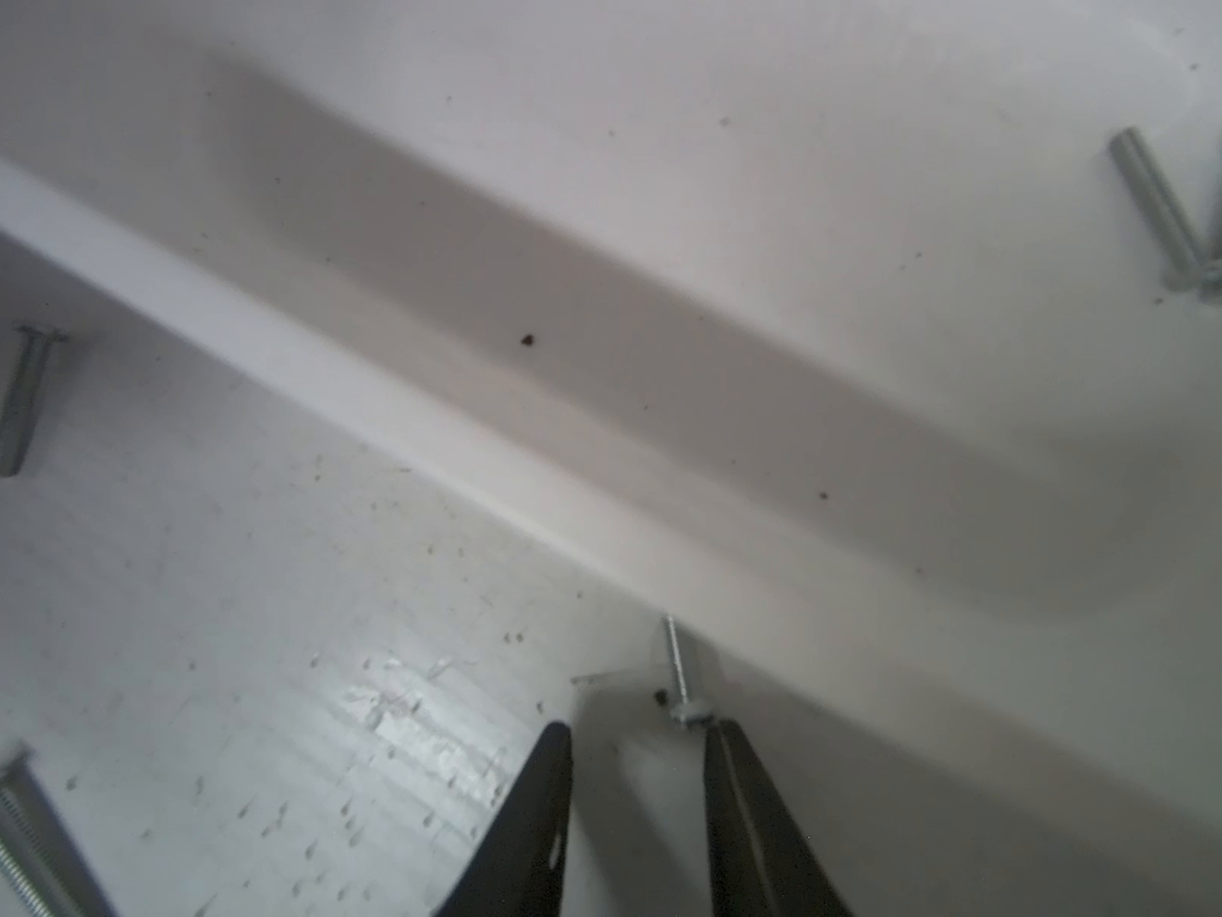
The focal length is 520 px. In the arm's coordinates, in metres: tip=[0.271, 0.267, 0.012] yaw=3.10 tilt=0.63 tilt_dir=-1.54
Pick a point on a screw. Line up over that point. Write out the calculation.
Screw: at (39, 335)
Going straight down, the gripper lands at: (637, 740)
Offset right in the image ≈ -0.137 m
Offset up in the image ≈ 0.077 m
Image right, in the arm's axes = (cos(yaw), sin(yaw)) = (cos(3.10), sin(3.10)) = (-0.999, 0.042)
Image up, in the arm's axes = (-sin(yaw), cos(yaw)) = (-0.042, -0.999)
Move = offset right · image right + offset up · image up = -0.137 · (-0.999, 0.042) + 0.077 · (-0.042, -0.999) = (0.134, -0.083) m
Target = tip + move = (0.271, 0.267) + (0.134, -0.083) = (0.405, 0.184) m
Distance to move = √(0.134² + (-0.083)²) = 0.158 m
Lined up before moving (within 0.02 m)? 0.158 ≥ 0.02, so no
